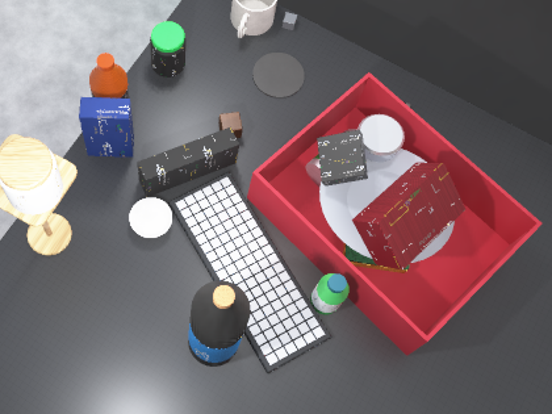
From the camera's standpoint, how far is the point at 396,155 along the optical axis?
1481 mm

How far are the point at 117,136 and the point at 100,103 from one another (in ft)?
0.259

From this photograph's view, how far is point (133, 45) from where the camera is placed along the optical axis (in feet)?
8.327

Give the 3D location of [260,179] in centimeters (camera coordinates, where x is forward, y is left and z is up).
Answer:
(136.7, 2.6, 4.8)

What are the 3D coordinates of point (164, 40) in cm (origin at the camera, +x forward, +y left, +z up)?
(146.4, 20.8, 31.5)

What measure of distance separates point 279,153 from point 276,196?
0.081 meters

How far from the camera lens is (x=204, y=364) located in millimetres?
1357

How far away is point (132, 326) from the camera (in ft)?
4.484

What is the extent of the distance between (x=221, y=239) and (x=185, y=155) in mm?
166

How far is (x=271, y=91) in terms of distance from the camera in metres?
1.566

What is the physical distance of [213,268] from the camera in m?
1.409

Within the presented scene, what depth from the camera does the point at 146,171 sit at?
1.387 meters

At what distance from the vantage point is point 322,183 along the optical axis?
4.592ft

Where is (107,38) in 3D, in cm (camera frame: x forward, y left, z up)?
(253.6, 55.3, 55.4)

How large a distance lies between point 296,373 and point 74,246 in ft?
1.496

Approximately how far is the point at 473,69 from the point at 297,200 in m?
0.616

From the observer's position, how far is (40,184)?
1.066m

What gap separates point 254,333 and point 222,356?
10.6 centimetres
